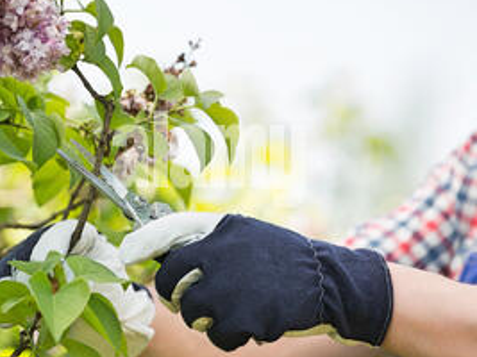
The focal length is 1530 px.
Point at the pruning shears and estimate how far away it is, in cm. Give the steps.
Pixel: (131, 211)
Edge pixels: (74, 140), (211, 323)
Size in the image = √((211 - 74)² + (323 - 140)²) = 229 px
Actual size ≈ 19.1 cm
Depth = focal length × actual size / size in the image = 1530 × 19.1 / 229 = 127.6 cm
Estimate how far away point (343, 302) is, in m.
1.261
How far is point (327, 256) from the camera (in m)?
1.271
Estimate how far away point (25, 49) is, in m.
1.178
